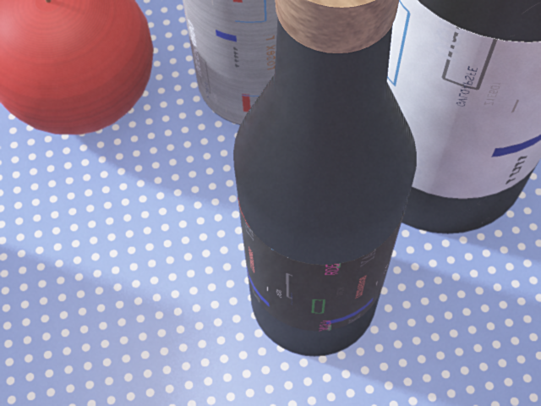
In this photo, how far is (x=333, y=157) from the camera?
0.784ft

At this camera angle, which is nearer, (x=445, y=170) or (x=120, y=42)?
(x=445, y=170)

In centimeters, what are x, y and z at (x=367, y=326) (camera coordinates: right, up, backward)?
(4.4, -5.7, -38.6)

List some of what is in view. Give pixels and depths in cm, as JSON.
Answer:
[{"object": "bottle", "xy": [323, 175], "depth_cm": 24.4}]

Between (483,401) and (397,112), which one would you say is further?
(483,401)

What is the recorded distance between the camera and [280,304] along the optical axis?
1.094ft

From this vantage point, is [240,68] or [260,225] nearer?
[260,225]

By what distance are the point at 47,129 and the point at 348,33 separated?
248mm

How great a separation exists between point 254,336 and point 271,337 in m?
0.01

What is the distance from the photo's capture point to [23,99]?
389 mm

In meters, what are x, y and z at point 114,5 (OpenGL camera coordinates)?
(-0.072, 0.092, -0.391)

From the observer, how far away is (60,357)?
15.32 inches

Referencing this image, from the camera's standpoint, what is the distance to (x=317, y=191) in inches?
9.80

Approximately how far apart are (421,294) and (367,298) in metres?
0.07

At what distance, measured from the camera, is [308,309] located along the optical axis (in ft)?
1.07

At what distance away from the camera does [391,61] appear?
1.052 ft

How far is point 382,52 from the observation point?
210 mm

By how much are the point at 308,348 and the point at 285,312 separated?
4.4cm
